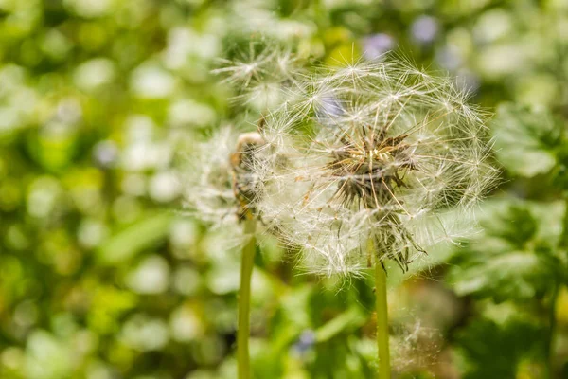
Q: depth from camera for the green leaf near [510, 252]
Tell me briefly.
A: The depth is 8.1 inches.
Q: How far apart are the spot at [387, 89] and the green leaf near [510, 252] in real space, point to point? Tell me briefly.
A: Around 2.0 inches, point to point.
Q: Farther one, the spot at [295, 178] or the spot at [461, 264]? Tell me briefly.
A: The spot at [461, 264] is farther.
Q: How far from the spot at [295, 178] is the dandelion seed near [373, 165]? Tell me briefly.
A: They're about 0.7 inches apart.
